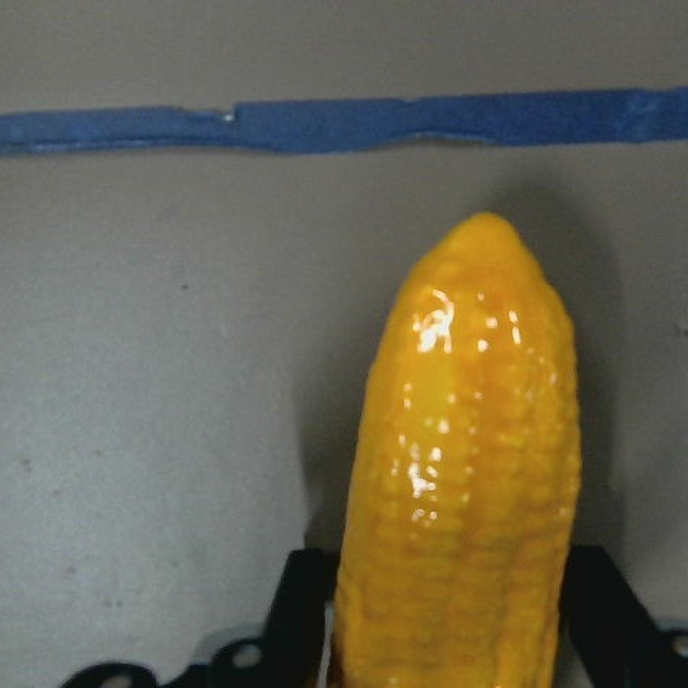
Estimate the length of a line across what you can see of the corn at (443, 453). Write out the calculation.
True size ~ 3.9 cm
Edges: (357, 442), (581, 473)
Apparent size = sqrt((581 - 357)**2 + (473 - 442)**2) = 226 px
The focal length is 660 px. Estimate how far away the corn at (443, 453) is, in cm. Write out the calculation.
Depth = focal length * true size / apparent size = 660 * 3.9 / 226 = 11.4 cm
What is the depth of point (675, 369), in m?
0.141
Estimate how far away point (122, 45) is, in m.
0.123
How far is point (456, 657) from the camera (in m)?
0.114
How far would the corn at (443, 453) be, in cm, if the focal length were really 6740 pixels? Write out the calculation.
Depth = focal length * true size / apparent size = 6740 * 3.9 / 226 = 116.3 cm
